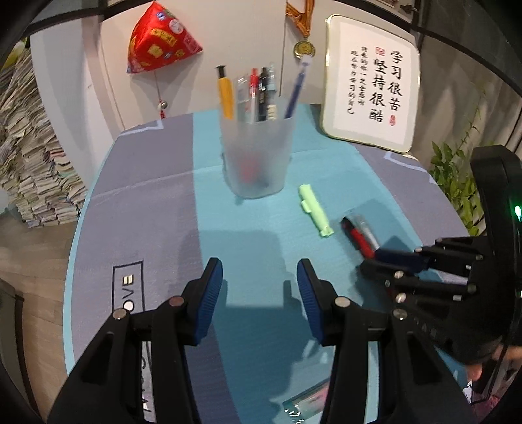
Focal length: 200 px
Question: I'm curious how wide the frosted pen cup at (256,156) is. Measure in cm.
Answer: About 6.6 cm

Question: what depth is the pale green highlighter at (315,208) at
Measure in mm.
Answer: About 207 mm

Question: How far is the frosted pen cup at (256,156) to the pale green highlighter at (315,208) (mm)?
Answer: About 82 mm

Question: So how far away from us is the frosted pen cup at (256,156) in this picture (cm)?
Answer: About 17.8 cm

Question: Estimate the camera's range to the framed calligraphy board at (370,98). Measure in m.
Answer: About 0.265 m

